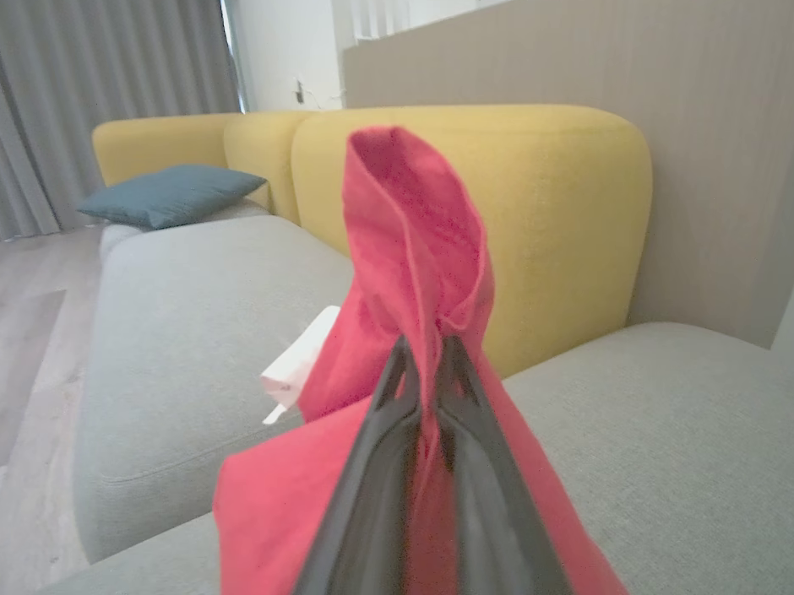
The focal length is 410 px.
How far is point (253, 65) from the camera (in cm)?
256.3
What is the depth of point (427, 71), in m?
1.168
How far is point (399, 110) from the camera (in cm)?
93.2
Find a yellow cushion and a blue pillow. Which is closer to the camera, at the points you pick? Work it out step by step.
Yellow cushion: at (551, 163), depth ~ 56.6 cm
Blue pillow: at (165, 199), depth ~ 133.5 cm
Comparison: 56.6 < 133.5
Closer: yellow cushion
